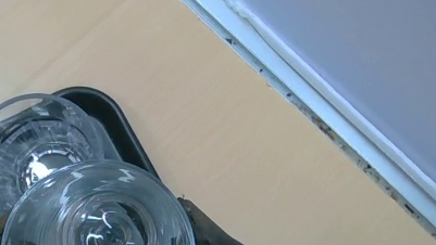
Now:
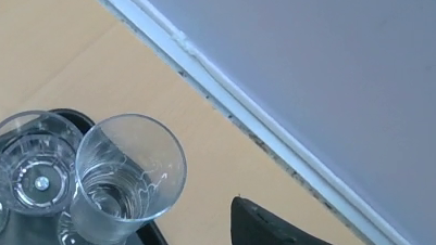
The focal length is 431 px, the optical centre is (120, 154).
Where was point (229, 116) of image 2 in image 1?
[288, 94]
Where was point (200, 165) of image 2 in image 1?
[248, 156]
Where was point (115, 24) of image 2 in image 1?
out of view
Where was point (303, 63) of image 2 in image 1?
[395, 28]
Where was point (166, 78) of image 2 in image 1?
[210, 47]
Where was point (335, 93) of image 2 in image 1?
out of view
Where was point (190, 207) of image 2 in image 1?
[234, 208]
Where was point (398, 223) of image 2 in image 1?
out of view
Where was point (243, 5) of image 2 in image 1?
out of view
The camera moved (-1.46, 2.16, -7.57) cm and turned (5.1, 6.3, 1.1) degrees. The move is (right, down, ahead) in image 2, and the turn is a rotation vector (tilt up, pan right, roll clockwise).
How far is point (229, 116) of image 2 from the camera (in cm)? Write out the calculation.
Match in image 1: (288, 94)
Lens distortion: small
Corrected for the turn = (288, 94) rotated by (-5.1, -6.3, -1.1) degrees = (234, 132)
Parallax in y = 132 - 116 = 16 px
Pixels from centre = 132 - 154 = -22 px
Depth = (focal length * move down - pixels from centre * move ahead) / parallax = (431 * 2.16 - (-22) * (-7.57)) / 16 = (930.96 - 166.54) / 16 = 764.42 / 16 = 47.8 cm
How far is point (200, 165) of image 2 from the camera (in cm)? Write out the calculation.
Match in image 1: (248, 156)
Lens distortion: small
Corrected for the turn = (248, 156) rotated by (-5.1, -6.3, -1.1) degrees = (199, 192)
Parallax in y = 192 - 165 = 27 px
Pixels from centre = 192 - 154 = 38 px
Depth = (focal length * move down - pixels from centre * move ahead) / parallax = (431 * 2.16 - 38 * (-7.57)) / 27 = (930.96 - (-287.66)) / 27 = 1218.62 / 27 = 45.1 cm
